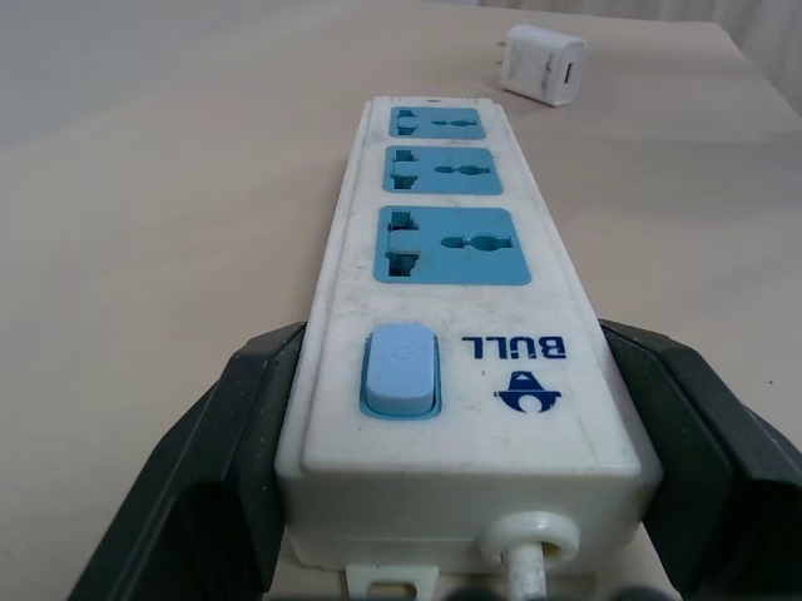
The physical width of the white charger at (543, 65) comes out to 46 mm.
